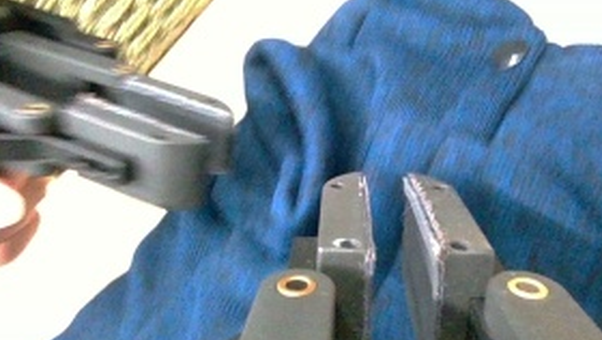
Tell me the distance between point (x=304, y=20) and point (x=192, y=220). Answer in centimetres. Number only. 11.8
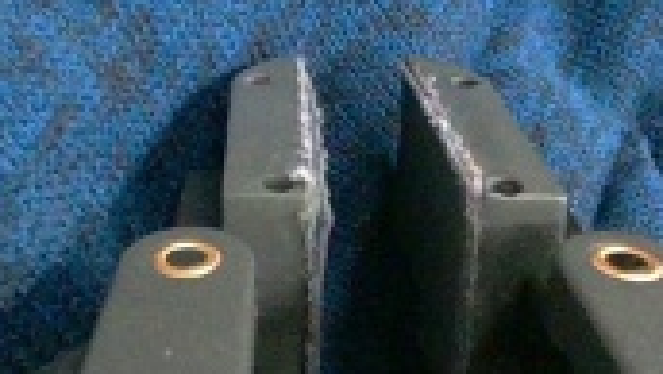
Tell me the distance between point (x=40, y=252) and point (x=25, y=221). Answer in centimetres. Number only. 0.4
